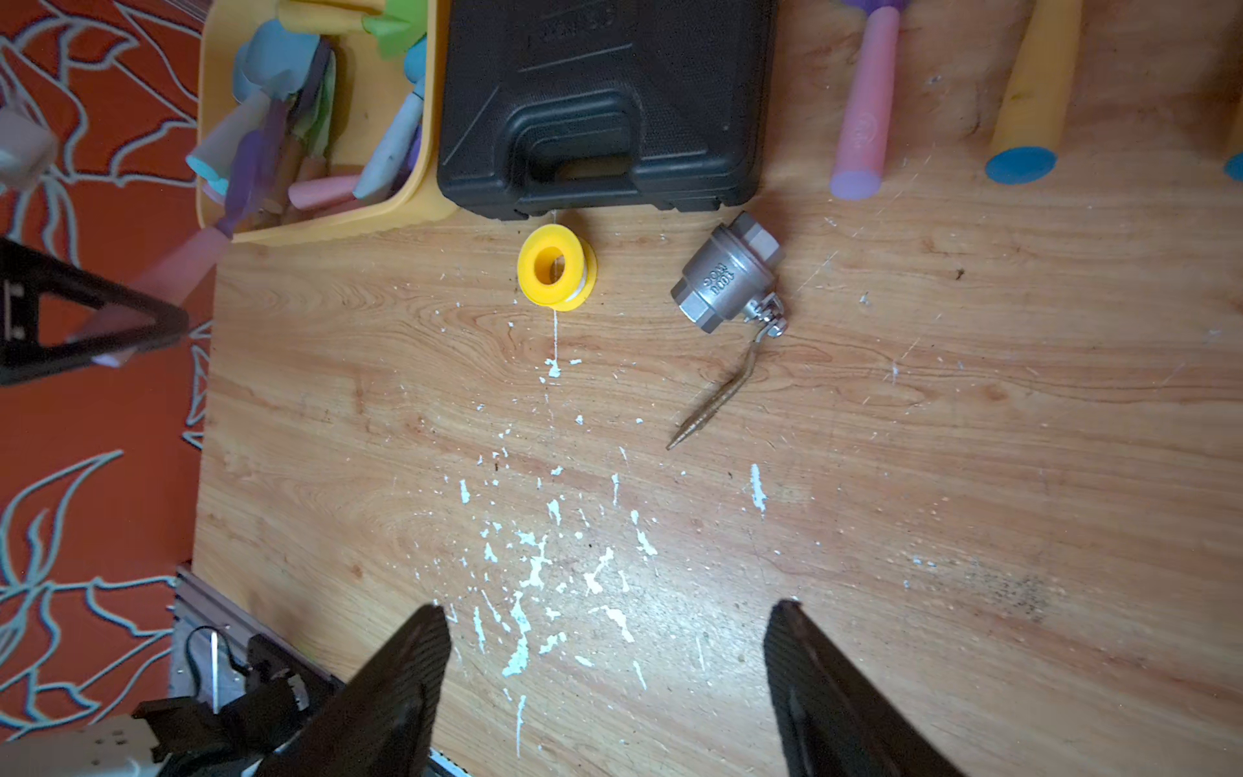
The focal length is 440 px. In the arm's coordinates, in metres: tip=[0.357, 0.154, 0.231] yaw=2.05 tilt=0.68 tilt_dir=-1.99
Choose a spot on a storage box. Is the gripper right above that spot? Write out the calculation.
Storage box: pixel (337, 225)
Spot straight below the gripper: (757, 477)
Offset right in the picture ≈ -0.348 m
Offset up in the picture ≈ 0.192 m
Picture right, in the arm's axes = (cos(yaw), sin(yaw)) = (cos(2.05), sin(2.05)) = (-0.461, 0.887)
Picture up, in the arm's axes = (-sin(yaw), cos(yaw)) = (-0.887, -0.461)
Move = offset right × picture right + offset up × picture up = -0.348 × (-0.461, 0.887) + 0.192 × (-0.887, -0.461) = (-0.010, -0.397) m
New position = tip + move = (0.357, 0.154) + (-0.010, -0.397) = (0.347, -0.243) m
Distance to move = √((-0.010)² + (-0.397)²) = 0.397 m
Lined up (within 0.02 m)? 0.397 ≥ 0.02, so no
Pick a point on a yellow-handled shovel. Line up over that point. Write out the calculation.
Yellow-handled shovel: pixel (1033, 88)
Spot straight below the gripper: (757, 477)
Offset right in the picture ≈ 0.132 m
Offset up in the picture ≈ 0.185 m
Picture right, in the arm's axes = (cos(yaw), sin(yaw)) = (cos(2.05), sin(2.05)) = (-0.461, 0.887)
Picture up, in the arm's axes = (-sin(yaw), cos(yaw)) = (-0.887, -0.461)
Move = offset right × picture right + offset up × picture up = 0.132 × (-0.461, 0.887) + 0.185 × (-0.887, -0.461) = (-0.225, 0.032) m
New position = tip + move = (0.357, 0.154) + (-0.225, 0.032) = (0.132, 0.186) m
Distance to move = √((-0.225)² + 0.032²) = 0.227 m
Lined up before moving (within 0.02 m)? 0.227 ≥ 0.02, so no
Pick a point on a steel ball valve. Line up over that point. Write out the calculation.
Steel ball valve: pixel (730, 279)
Spot straight below the gripper: (757, 477)
Offset right in the picture ≈ -0.008 m
Offset up in the picture ≈ 0.113 m
Picture right, in the arm's axes = (cos(yaw), sin(yaw)) = (cos(2.05), sin(2.05)) = (-0.461, 0.887)
Picture up, in the arm's axes = (-sin(yaw), cos(yaw)) = (-0.887, -0.461)
Move = offset right × picture right + offset up × picture up = -0.008 × (-0.461, 0.887) + 0.113 × (-0.887, -0.461) = (-0.097, -0.059) m
New position = tip + move = (0.357, 0.154) + (-0.097, -0.059) = (0.260, 0.095) m
Distance to move = √((-0.097)² + (-0.059)²) = 0.114 m
Lined up before moving (within 0.02 m)? 0.114 ≥ 0.02, so no
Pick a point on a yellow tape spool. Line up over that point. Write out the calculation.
Yellow tape spool: pixel (557, 267)
Spot straight below the gripper: (757, 477)
Offset right in the picture ≈ -0.154 m
Offset up in the picture ≈ 0.149 m
Picture right, in the arm's axes = (cos(yaw), sin(yaw)) = (cos(2.05), sin(2.05)) = (-0.461, 0.887)
Picture up, in the arm's axes = (-sin(yaw), cos(yaw)) = (-0.887, -0.461)
Move = offset right × picture right + offset up × picture up = -0.154 × (-0.461, 0.887) + 0.149 × (-0.887, -0.461) = (-0.061, -0.205) m
New position = tip + move = (0.357, 0.154) + (-0.061, -0.205) = (0.296, -0.051) m
Distance to move = √((-0.061)² + (-0.205)²) = 0.214 m
Lined up before moving (within 0.02 m)? 0.214 ≥ 0.02, so no
